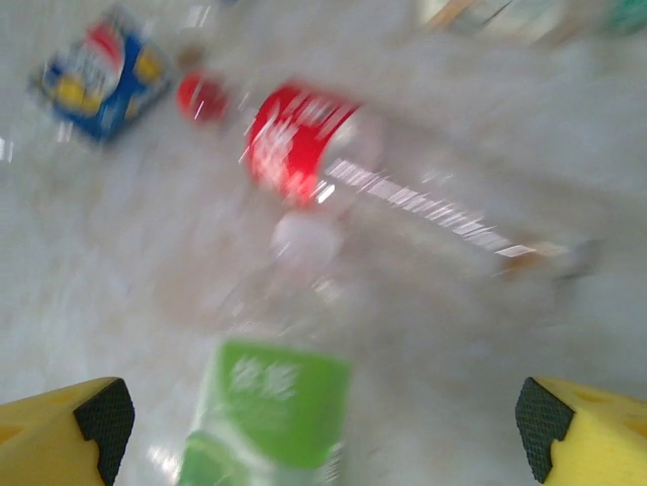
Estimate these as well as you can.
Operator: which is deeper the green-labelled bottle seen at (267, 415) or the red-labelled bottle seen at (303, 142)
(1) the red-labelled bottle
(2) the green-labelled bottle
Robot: (1) the red-labelled bottle
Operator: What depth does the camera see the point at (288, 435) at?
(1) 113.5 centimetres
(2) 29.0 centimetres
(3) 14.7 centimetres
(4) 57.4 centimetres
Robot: (3) 14.7 centimetres
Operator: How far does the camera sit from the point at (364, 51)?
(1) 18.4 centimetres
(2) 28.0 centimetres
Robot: (2) 28.0 centimetres
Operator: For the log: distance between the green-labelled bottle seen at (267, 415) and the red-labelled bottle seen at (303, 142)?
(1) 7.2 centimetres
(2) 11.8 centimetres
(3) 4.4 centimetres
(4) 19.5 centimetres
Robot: (2) 11.8 centimetres
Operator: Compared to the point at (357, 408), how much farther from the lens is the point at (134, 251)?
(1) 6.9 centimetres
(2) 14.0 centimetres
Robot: (1) 6.9 centimetres
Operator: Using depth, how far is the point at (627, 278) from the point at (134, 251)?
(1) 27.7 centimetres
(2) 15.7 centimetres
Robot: (1) 27.7 centimetres
